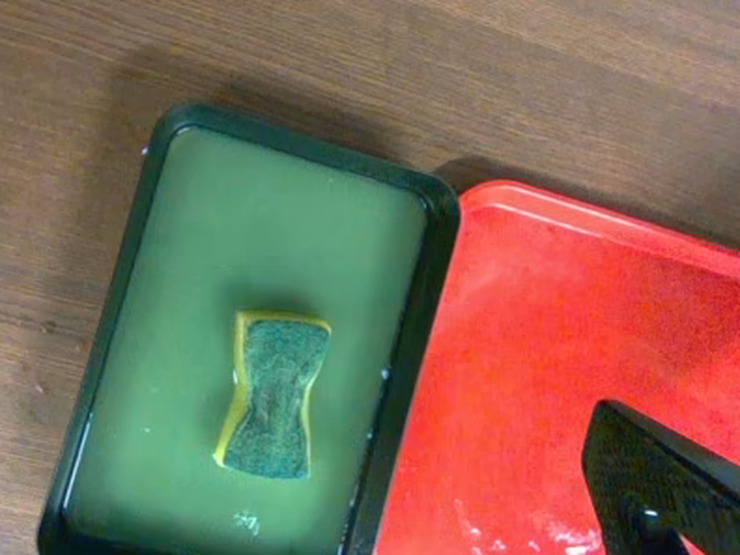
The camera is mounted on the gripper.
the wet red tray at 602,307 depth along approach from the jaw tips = 11.2 inches
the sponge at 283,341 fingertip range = 10.4 inches
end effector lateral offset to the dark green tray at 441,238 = right 3.7 inches
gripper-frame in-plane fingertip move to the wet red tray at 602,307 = right 8.6 inches, down 6.6 inches
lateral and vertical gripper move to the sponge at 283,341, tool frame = left 0.2 inches, down 5.8 inches
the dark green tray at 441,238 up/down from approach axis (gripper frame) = down 4.0 inches
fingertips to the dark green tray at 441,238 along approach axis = 10.4 inches
